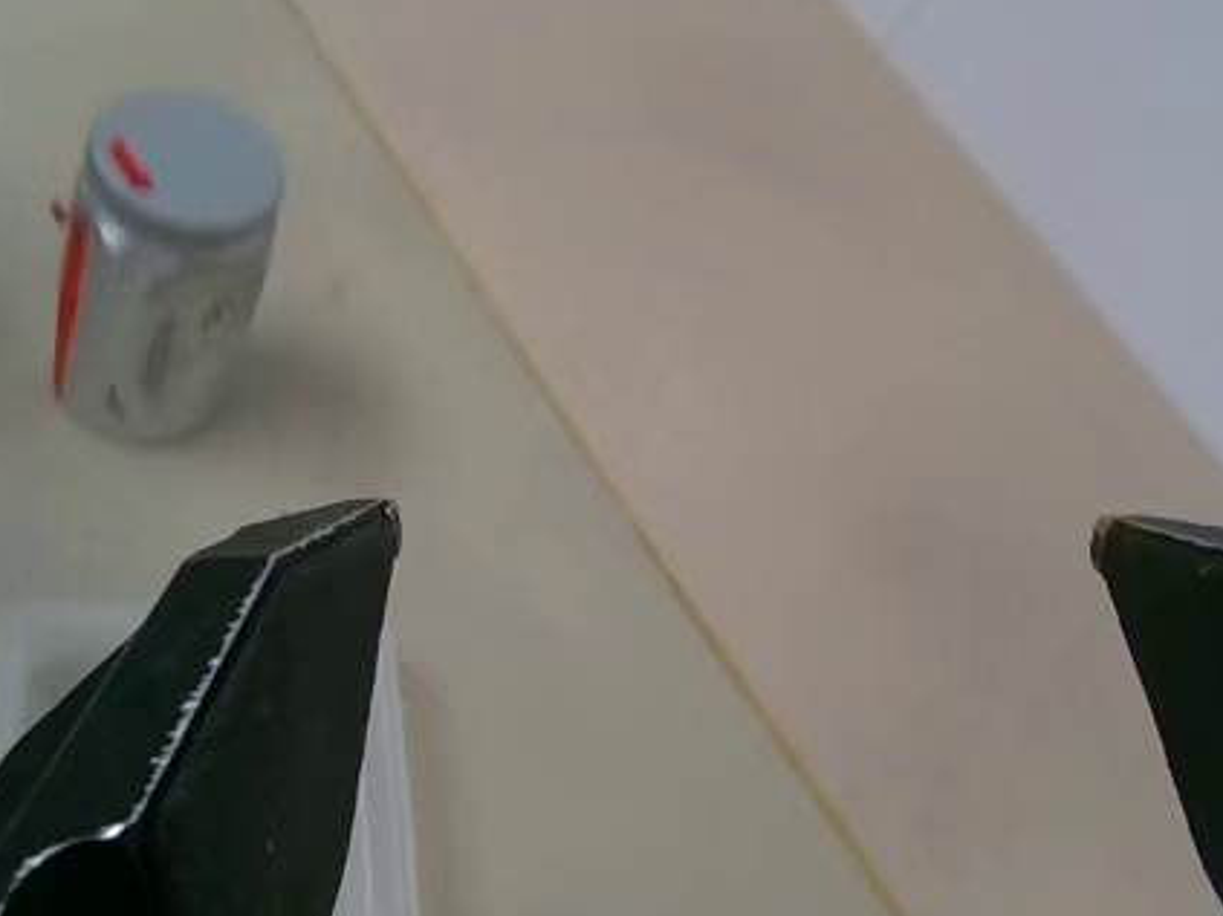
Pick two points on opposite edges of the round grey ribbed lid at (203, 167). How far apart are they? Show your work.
True span ≈ 4.9 cm
Opposite edges: (86, 148), (280, 180)
Apparent span = √((280 − 86)² + (180 − 148)²) = 197 px
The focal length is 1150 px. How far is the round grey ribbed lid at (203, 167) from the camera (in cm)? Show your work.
Depth = focal length × true span ÷ apparent span = 1150 × 4.9 ÷ 197 = 28.6 cm
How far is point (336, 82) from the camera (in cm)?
52.4
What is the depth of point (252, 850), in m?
0.069
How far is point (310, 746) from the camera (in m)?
0.079
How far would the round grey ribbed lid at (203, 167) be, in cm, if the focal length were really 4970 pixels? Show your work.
Depth = focal length × true span ÷ apparent span = 4970 × 4.9 ÷ 197 = 123.6 cm
